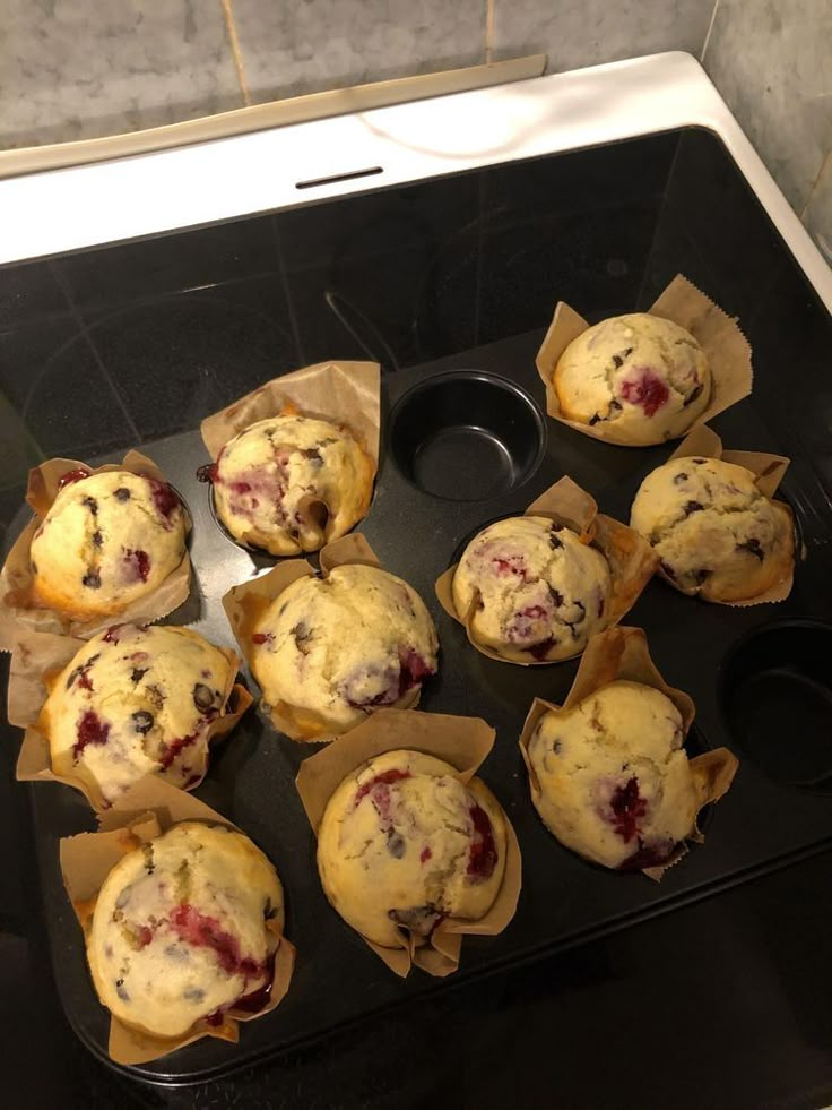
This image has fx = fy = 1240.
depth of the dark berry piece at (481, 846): 17.7 inches.
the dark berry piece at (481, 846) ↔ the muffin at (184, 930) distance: 4.3 inches.
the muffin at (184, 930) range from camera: 17.1 inches.
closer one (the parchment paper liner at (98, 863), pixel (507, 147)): The parchment paper liner at (98, 863).
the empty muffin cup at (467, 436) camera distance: 23.1 inches.
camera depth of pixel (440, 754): 18.9 inches.
